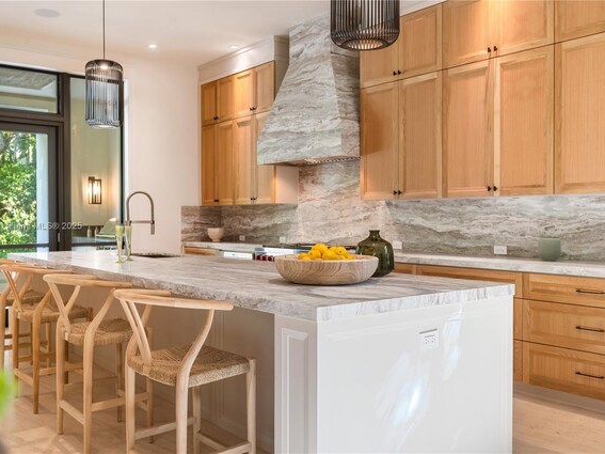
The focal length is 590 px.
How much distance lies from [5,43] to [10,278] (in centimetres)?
322

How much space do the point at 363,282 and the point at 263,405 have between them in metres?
0.76

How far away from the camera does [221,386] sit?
118 inches

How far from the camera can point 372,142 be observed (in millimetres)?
5096

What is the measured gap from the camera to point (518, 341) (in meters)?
3.85

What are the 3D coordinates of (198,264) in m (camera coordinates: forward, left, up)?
(3.54, 0.63, -0.23)

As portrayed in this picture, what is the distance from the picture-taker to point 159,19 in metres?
5.38

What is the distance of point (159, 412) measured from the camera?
330cm

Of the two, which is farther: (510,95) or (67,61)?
(67,61)

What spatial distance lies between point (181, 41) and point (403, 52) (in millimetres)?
2458

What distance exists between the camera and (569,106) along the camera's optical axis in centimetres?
382

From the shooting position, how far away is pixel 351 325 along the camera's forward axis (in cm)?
199

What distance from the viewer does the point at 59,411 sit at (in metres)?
3.00

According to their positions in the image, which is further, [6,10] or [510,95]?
[6,10]

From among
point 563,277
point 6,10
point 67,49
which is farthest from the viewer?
point 67,49

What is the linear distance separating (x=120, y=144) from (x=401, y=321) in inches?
211

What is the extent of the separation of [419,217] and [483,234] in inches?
25.6

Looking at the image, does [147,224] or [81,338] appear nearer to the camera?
[81,338]

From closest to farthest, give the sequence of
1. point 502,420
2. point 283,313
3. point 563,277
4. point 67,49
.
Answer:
point 283,313 → point 502,420 → point 563,277 → point 67,49

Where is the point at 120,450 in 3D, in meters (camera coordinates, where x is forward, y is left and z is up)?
(2.81, 0.88, -1.07)

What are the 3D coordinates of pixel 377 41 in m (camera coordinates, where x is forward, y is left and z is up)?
(3.14, -0.40, 0.99)

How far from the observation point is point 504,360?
2.55 metres

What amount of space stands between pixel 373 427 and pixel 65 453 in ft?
5.22
